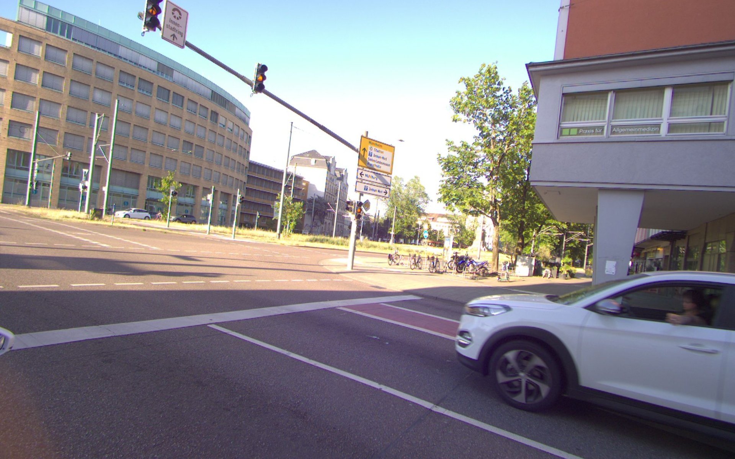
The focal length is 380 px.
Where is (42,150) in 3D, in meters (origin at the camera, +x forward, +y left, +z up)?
(50.21, 43.46, 11.49)

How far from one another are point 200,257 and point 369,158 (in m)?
8.28

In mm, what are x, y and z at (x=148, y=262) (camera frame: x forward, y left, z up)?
(10798, 6304, -614)

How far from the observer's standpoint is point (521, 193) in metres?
35.5

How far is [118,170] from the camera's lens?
57.6 meters

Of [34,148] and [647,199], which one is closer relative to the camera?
[647,199]

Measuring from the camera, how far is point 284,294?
28.9 ft

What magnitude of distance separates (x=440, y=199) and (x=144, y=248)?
17.8 m

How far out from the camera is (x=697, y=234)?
1964 centimetres

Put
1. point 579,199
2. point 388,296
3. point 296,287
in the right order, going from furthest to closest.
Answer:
1. point 579,199
2. point 388,296
3. point 296,287

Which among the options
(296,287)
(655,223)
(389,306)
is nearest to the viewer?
(389,306)

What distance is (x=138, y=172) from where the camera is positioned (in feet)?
195

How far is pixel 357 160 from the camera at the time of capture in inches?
650

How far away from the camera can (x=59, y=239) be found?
13.1m

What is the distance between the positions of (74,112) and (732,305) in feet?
224

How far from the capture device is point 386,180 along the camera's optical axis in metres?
18.1

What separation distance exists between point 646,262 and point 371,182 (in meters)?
32.6

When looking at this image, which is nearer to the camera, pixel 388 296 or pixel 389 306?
pixel 389 306

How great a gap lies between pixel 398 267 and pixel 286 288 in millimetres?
14751

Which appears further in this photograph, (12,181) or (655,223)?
(12,181)

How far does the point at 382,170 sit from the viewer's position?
1790 cm

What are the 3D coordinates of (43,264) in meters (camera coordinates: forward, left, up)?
(8.28, 7.14, -0.51)

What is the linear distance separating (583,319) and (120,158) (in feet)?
222
